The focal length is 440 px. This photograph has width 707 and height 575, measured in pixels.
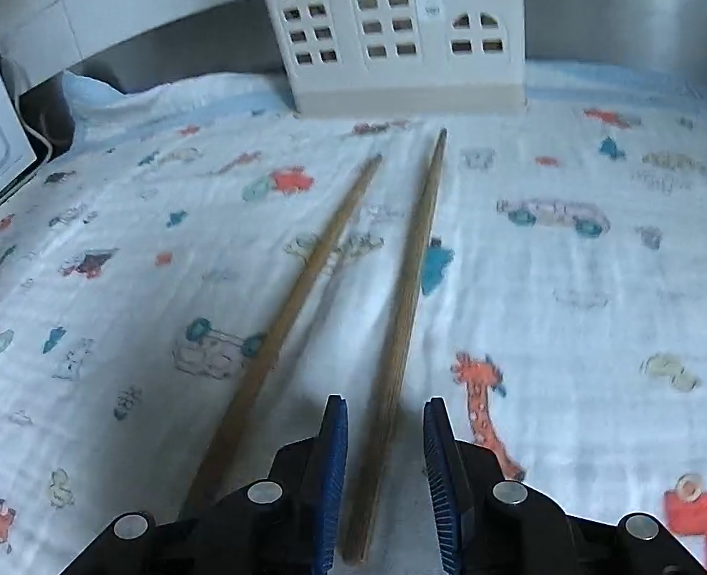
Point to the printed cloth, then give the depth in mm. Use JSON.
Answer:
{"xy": [634, 278], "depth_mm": 158}

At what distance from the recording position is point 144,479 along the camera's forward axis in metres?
0.136

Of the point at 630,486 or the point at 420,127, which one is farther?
the point at 420,127

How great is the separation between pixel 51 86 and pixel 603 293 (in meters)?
0.735

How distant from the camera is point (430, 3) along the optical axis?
254 millimetres

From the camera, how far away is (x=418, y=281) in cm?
17.8

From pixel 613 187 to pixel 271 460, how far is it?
8.41 inches

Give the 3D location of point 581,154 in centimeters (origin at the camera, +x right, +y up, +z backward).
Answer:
(13.8, 8.3, -23.6)

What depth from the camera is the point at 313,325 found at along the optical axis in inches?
6.81

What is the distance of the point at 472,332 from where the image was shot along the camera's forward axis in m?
0.157

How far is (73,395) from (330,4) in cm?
29.6

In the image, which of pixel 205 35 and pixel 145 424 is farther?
pixel 205 35

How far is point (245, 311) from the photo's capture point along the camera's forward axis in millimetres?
189

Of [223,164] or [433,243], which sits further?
[223,164]

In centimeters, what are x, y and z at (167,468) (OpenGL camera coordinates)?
(-6.7, -6.3, -13.8)

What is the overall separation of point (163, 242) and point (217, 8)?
0.313 metres

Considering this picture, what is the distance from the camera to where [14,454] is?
5.97 inches

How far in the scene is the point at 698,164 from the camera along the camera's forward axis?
8.27 inches
